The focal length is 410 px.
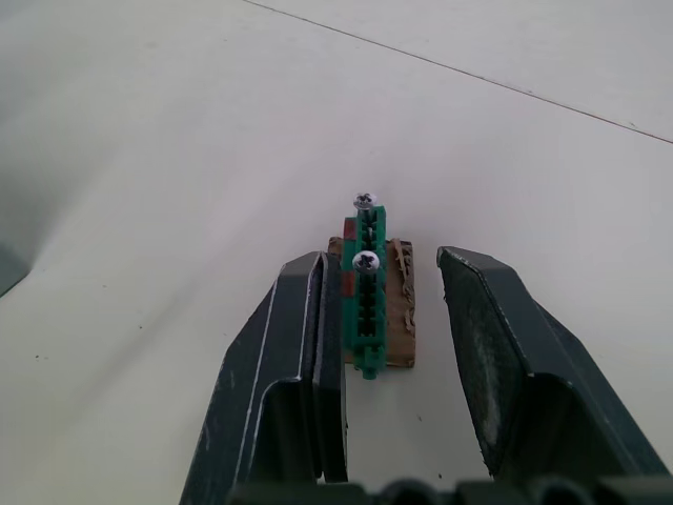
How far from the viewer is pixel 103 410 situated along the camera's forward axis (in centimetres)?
10.3

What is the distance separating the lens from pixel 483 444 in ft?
0.24

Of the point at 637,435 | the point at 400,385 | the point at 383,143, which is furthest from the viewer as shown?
the point at 383,143

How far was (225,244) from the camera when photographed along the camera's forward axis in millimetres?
129

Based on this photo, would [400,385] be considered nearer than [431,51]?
Yes

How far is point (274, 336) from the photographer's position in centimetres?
6.5

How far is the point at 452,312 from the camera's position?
88 mm

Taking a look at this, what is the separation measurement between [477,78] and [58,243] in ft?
0.57

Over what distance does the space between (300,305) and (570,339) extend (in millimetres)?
43

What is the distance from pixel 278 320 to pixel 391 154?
10.0 cm

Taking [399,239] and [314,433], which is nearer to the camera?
[314,433]

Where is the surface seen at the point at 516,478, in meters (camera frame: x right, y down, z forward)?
(0.028, 0.036, 0.063)

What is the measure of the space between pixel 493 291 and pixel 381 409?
0.144ft

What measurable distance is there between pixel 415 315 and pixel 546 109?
0.11 m

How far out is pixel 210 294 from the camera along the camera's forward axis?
0.12 meters

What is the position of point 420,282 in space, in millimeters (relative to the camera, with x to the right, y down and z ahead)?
(24, 10, 119)

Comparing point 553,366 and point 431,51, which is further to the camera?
point 431,51

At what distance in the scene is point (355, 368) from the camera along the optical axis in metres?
0.10

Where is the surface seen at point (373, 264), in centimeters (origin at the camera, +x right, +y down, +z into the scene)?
(0.8, 0.4, 9.6)

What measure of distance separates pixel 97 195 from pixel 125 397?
0.241 ft

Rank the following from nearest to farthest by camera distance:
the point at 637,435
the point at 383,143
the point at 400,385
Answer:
the point at 637,435, the point at 400,385, the point at 383,143

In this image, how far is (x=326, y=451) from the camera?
6.4 centimetres

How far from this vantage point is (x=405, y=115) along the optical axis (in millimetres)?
165
